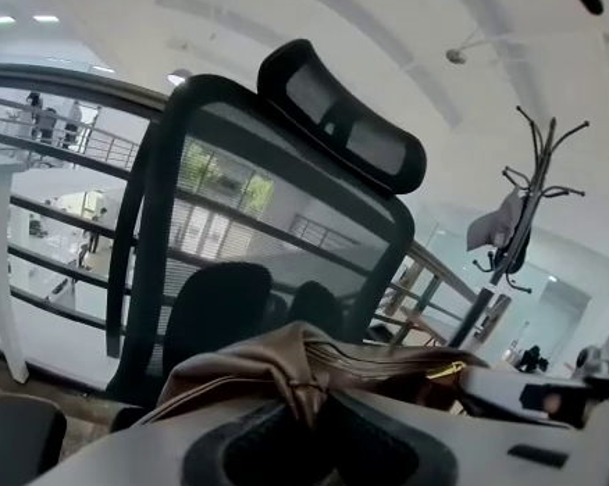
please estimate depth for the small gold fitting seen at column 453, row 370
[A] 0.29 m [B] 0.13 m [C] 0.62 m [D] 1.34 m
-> B
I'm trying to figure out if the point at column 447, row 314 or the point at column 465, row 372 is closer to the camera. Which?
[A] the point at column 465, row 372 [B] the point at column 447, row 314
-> A
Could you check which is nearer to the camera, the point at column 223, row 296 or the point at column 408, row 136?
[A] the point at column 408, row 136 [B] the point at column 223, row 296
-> B
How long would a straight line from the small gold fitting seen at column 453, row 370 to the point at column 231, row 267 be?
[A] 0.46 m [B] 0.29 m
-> B
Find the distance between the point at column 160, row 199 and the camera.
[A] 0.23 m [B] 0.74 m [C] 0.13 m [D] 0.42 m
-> A
